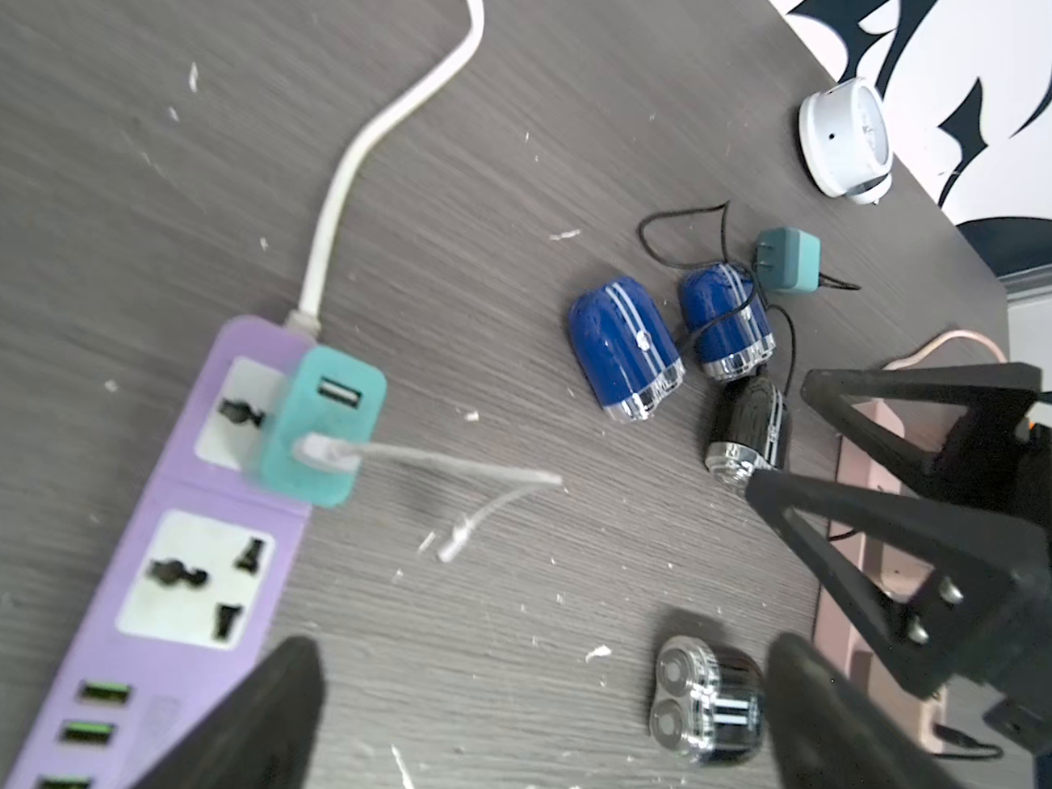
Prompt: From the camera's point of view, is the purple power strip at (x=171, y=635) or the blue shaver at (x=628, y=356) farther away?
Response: blue shaver

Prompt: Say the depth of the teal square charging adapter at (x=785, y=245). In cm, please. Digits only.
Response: 40

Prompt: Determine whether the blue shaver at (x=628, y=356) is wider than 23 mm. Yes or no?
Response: Yes.

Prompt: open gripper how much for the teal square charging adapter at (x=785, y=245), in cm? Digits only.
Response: 5

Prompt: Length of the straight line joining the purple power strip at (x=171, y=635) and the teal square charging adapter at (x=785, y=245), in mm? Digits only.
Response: 411

